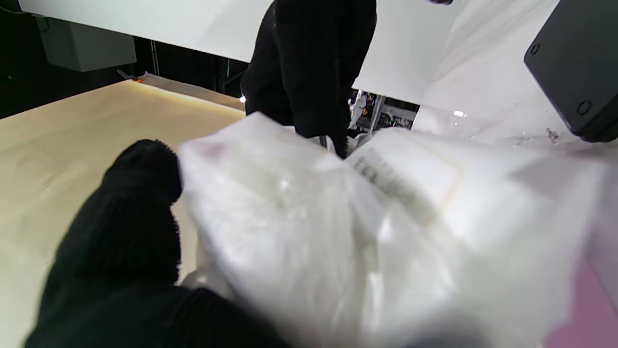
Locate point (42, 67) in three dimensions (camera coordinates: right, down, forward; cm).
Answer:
(-207.4, -86.7, 202.8)

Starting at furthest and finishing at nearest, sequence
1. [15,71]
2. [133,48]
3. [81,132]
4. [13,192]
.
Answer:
[133,48] > [15,71] > [81,132] > [13,192]

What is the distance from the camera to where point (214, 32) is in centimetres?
122.1

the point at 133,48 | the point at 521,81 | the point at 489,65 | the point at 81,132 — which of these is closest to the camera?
the point at 521,81

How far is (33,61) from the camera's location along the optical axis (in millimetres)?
1962

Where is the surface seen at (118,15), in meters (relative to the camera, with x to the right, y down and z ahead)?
(-0.943, -0.817, 1.306)

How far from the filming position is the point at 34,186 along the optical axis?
0.564m

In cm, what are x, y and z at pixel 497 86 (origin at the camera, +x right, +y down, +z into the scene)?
(28.9, -13.9, 39.5)

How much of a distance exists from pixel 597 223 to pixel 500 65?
0.310 meters

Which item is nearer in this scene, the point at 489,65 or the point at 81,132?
the point at 489,65

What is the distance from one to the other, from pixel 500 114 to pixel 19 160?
0.992m

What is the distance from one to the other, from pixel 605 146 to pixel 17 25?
297.3 cm

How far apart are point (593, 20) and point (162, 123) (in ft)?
3.302

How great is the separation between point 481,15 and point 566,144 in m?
0.451

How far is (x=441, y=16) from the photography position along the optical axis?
0.812 meters

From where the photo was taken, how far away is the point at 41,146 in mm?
673

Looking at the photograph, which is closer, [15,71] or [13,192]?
[13,192]

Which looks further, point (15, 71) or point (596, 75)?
point (15, 71)

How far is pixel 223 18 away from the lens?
114.9cm

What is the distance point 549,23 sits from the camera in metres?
0.272

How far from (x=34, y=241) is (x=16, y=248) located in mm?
25

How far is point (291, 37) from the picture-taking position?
5.02 inches

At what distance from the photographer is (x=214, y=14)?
1150 mm
